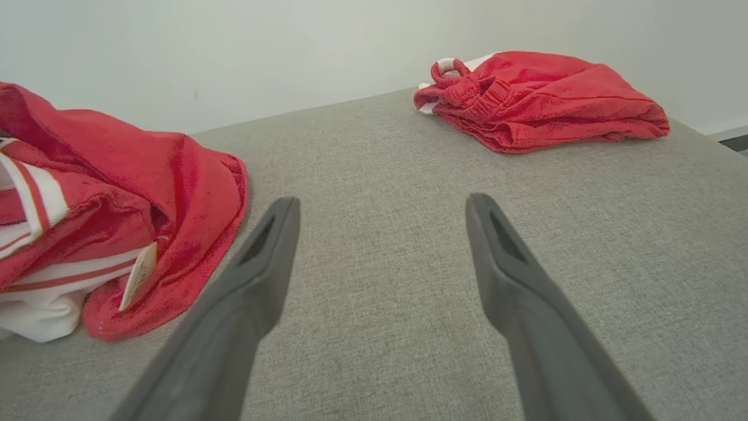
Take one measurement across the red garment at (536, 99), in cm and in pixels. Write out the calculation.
Real size ≈ 16.9 cm
Edge pixels: (427, 112), (633, 89)
Size in the image = sqrt((633 - 427)^2 + (112 - 89)^2) = 207 px
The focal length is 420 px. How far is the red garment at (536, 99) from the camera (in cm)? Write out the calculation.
Distance = focal length * real size / size in the image = 420 * 16.9 / 207 = 34.3 cm
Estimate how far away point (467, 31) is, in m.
0.631
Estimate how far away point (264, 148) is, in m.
0.378
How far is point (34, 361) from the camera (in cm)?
20.9
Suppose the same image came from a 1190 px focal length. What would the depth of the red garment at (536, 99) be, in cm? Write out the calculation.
Distance = focal length * real size / size in the image = 1190 * 16.9 / 207 = 97.2 cm
